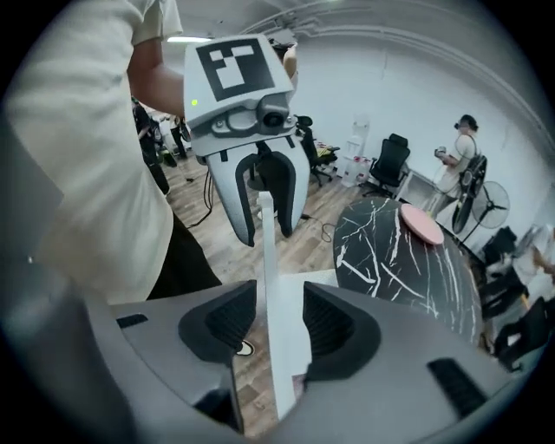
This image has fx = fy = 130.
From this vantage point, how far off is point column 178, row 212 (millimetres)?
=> 1421 millimetres.
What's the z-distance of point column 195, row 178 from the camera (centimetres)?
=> 206 centimetres.
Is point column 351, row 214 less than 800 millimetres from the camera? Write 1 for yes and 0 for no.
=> 1
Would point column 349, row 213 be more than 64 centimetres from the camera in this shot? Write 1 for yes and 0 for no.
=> 0
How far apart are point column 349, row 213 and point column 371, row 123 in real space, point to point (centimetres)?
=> 253 centimetres.
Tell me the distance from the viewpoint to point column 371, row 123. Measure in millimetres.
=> 1725 millimetres.
